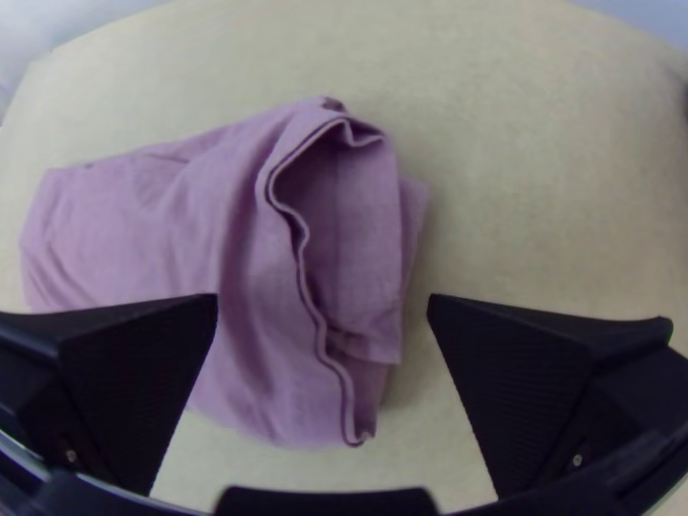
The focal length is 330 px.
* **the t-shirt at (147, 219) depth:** 15.1 cm
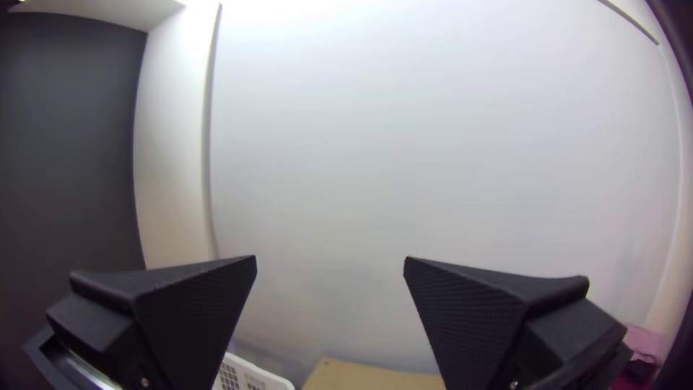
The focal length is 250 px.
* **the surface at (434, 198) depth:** 53.5 cm
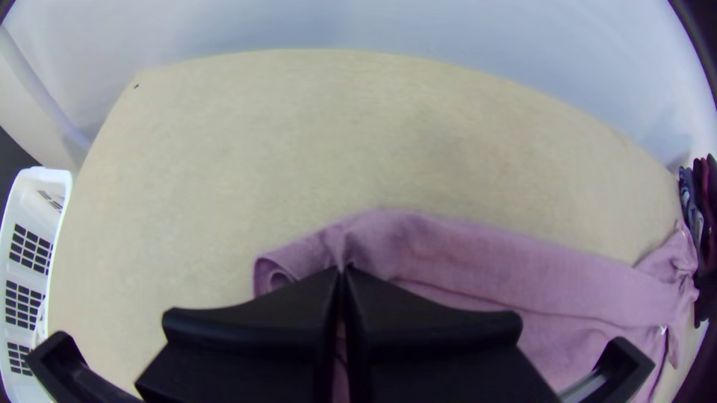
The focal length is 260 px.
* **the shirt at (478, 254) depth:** 11.5 cm
